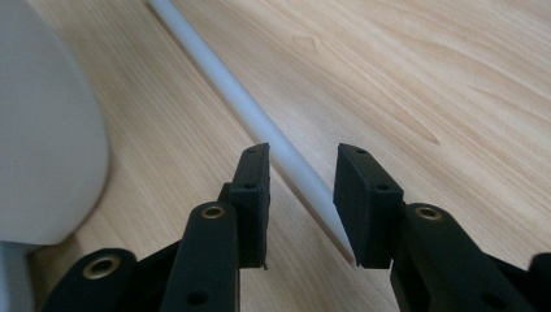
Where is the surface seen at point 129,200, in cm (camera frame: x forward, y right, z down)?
(14.6, -7.6, 2.4)

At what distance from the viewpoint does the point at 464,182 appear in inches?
5.67

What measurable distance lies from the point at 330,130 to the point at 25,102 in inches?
5.31

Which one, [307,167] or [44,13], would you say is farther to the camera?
[44,13]

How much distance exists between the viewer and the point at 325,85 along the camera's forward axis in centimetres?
17.4

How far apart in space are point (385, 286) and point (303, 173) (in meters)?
0.064

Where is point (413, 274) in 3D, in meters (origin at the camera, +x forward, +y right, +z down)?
(0.065, 0.032, 0.028)

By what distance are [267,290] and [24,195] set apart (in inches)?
4.10

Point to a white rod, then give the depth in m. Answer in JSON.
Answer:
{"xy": [260, 122], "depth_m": 0.163}

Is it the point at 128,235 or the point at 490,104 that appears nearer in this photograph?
the point at 128,235

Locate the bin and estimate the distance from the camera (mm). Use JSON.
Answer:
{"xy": [44, 130], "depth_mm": 109}

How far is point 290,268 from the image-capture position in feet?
0.424

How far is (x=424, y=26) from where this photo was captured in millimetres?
193

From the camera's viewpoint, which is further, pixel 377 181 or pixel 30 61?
pixel 30 61

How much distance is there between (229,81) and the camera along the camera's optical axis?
0.578 ft

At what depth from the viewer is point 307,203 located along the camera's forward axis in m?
0.142

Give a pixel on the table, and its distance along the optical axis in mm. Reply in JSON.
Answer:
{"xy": [455, 78], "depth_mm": 173}

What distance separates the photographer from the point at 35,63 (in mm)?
112

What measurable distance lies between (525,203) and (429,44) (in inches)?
4.32

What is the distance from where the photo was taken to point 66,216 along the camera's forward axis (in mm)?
129
